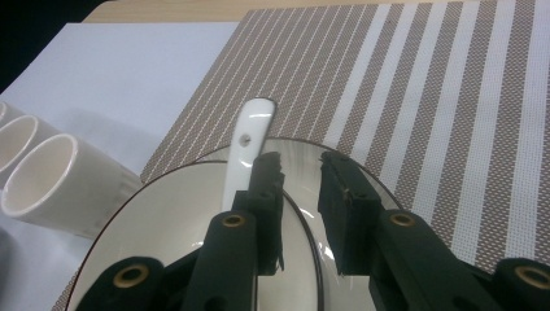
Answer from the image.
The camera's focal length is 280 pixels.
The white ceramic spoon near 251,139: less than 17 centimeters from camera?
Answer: Yes
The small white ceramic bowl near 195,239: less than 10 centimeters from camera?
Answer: No
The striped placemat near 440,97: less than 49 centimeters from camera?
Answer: Yes
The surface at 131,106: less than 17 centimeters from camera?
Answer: No
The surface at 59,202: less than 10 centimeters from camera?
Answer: No
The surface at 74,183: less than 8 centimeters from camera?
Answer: No
